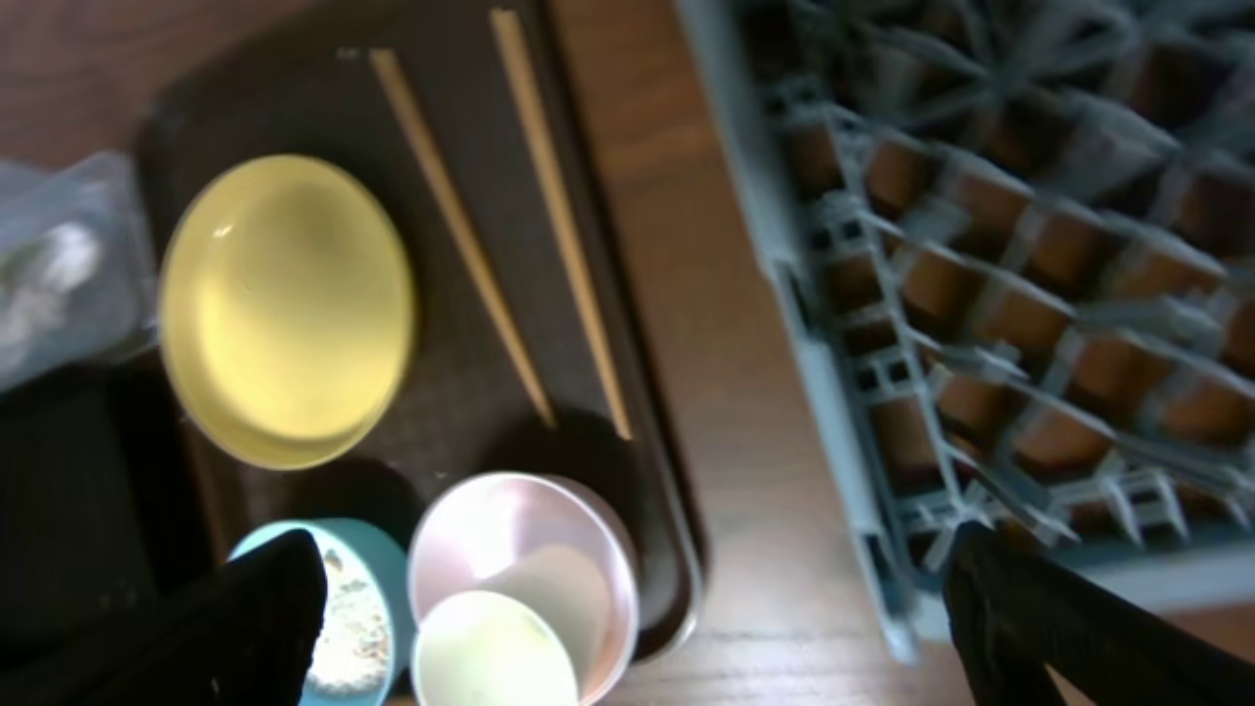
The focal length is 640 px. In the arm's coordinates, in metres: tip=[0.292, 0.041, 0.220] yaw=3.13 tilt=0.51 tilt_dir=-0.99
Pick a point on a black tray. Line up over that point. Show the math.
Black tray: at (285, 97)
Going straight down, the gripper lands at: (762, 416)
Gap right in the picture: about -0.289 m
Gap up in the picture: about 0.187 m
Picture right, in the arm's axes = (cos(yaw), sin(yaw)) = (cos(3.13), sin(3.13)) = (-1.000, 0.012)
Picture up, in the arm's axes = (-sin(yaw), cos(yaw)) = (-0.012, -1.000)
Move = gap right * picture right + gap up * picture up = -0.289 * (-1.000, 0.012) + 0.187 * (-0.012, -1.000) = (0.287, -0.190) m
Goal = tip + move = (0.292, 0.041) + (0.287, -0.190) = (0.579, -0.149) m
Length of the move = sqrt(0.287^2 + (-0.190)^2) = 0.344 m
Lined up before moving (within 0.02 m)? 0.344 >= 0.02, so no
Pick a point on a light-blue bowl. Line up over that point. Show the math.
Light-blue bowl: at (363, 540)
Going straight down, the gripper lands at: (762, 416)
Gap right in the picture: about -0.216 m
Gap up in the picture: about -0.077 m
Picture right, in the arm's axes = (cos(yaw), sin(yaw)) = (cos(3.13), sin(3.13)) = (-1.000, 0.012)
Picture up, in the arm's axes = (-sin(yaw), cos(yaw)) = (-0.012, -1.000)
Move = gap right * picture right + gap up * picture up = -0.216 * (-1.000, 0.012) + (-0.077) * (-0.012, -1.000) = (0.217, 0.074) m
Goal = tip + move = (0.292, 0.041) + (0.217, 0.074) = (0.509, 0.115) m
Length of the move = sqrt(0.217^2 + 0.074^2) = 0.229 m
Lined up before moving (within 0.02 m)? 0.229 >= 0.02, so no
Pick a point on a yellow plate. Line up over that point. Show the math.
Yellow plate: at (289, 304)
Going straight down, the gripper lands at: (762, 416)
Gap right in the picture: about -0.287 m
Gap up in the picture: about 0.058 m
Picture right, in the arm's axes = (cos(yaw), sin(yaw)) = (cos(3.13), sin(3.13)) = (-1.000, 0.012)
Picture up, in the arm's axes = (-sin(yaw), cos(yaw)) = (-0.012, -1.000)
Move = gap right * picture right + gap up * picture up = -0.287 * (-1.000, 0.012) + 0.058 * (-0.012, -1.000) = (0.286, -0.061) m
Goal = tip + move = (0.292, 0.041) + (0.286, -0.061) = (0.578, -0.020) m
Length of the move = sqrt(0.286^2 + (-0.061)^2) = 0.292 m
Lined up before moving (within 0.02 m)? 0.292 >= 0.02, so no
